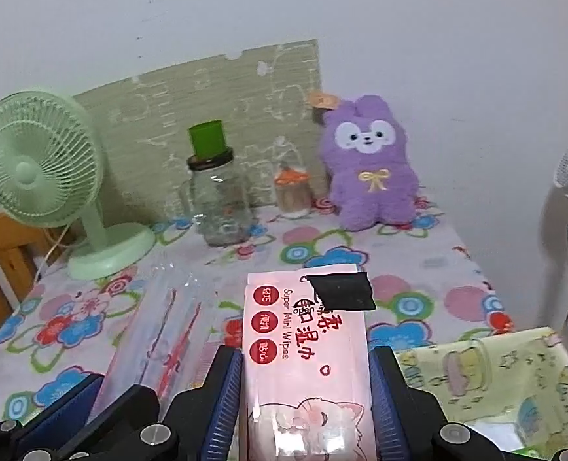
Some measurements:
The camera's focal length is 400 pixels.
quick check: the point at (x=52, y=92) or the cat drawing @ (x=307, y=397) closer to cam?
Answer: The cat drawing @ (x=307, y=397).
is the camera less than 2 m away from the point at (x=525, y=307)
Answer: Yes.
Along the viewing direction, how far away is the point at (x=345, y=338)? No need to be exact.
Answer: 0.12 m.
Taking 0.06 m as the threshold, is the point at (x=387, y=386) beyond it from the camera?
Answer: Yes.
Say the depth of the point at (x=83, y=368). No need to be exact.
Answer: 0.42 m.
